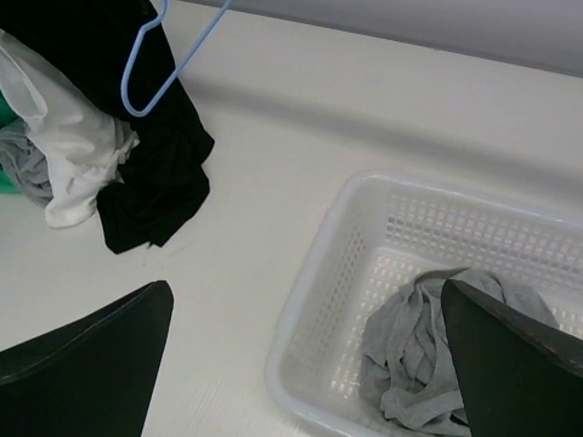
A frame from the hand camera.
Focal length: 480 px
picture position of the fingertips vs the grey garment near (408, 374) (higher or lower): higher
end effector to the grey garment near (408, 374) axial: 103 mm
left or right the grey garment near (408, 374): right
